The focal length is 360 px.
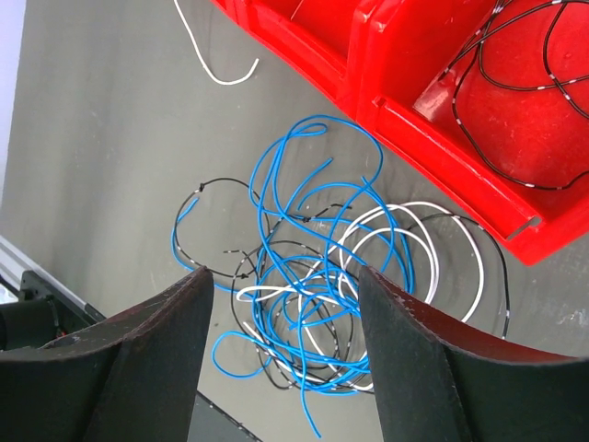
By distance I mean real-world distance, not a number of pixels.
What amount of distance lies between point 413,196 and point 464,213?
31 millimetres

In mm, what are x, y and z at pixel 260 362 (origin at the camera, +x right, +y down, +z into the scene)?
(-27, 111, 289)

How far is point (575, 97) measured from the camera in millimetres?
180

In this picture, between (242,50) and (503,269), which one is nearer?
(503,269)

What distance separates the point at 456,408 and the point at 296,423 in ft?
0.790

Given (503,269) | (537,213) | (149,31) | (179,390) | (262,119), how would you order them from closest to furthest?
1. (179,390)
2. (537,213)
3. (503,269)
4. (262,119)
5. (149,31)

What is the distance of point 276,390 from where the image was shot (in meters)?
0.281

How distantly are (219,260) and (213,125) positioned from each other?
118mm

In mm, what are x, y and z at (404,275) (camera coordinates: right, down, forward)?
(69, 32, 226)

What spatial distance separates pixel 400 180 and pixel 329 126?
6.6 cm

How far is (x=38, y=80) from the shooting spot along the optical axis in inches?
19.77

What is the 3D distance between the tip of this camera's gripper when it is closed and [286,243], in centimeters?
12.7

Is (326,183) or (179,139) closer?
(326,183)

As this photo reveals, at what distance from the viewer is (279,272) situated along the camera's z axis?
0.913 feet

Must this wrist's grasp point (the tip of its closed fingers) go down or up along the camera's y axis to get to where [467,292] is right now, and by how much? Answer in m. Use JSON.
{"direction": "down", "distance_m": 0.020}

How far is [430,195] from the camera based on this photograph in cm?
22.0

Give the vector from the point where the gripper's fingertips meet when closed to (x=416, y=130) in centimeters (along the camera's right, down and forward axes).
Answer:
(6.5, -6.7, 3.0)

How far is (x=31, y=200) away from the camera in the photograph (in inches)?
20.16

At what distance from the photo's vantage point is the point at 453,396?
64mm

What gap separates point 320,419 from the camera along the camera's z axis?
10.24 inches

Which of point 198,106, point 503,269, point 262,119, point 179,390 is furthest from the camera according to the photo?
point 198,106

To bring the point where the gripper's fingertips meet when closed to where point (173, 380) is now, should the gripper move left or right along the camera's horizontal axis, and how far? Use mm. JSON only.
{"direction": "left", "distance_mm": 29}

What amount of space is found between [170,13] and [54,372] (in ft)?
1.279

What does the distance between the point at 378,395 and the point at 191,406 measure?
0.060 metres

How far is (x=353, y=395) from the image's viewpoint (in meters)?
0.246

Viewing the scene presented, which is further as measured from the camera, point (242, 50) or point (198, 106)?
point (198, 106)

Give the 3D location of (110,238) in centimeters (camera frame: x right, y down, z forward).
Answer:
(-20.7, 1.6, 40.4)
